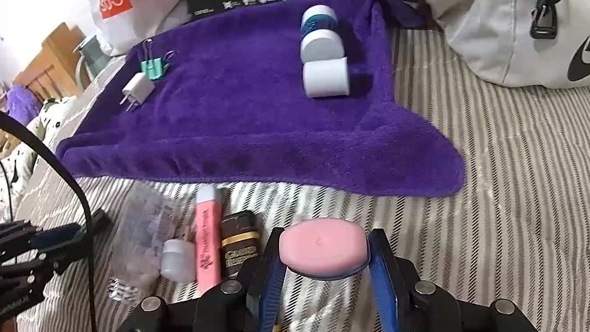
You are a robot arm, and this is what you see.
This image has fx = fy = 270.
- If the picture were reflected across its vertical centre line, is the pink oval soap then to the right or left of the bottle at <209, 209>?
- left
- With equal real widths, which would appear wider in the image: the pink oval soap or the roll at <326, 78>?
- the pink oval soap
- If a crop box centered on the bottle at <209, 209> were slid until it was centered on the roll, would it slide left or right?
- right
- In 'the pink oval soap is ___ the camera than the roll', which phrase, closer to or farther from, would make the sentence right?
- closer to
